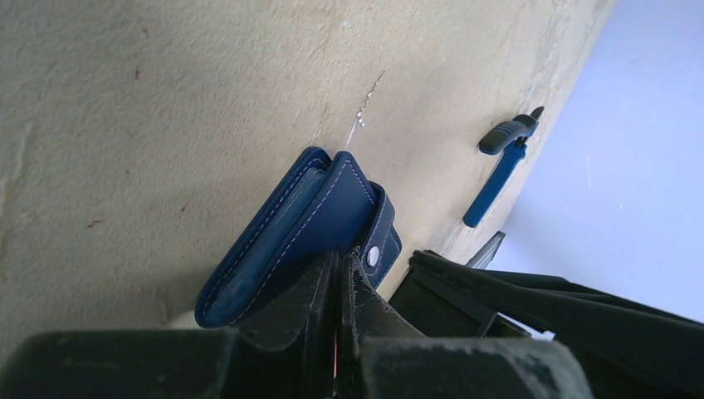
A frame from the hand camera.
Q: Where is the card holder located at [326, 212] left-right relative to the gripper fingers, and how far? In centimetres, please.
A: left by 0.4 centimeters
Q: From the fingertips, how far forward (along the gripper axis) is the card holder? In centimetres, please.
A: roughly 0.6 centimeters
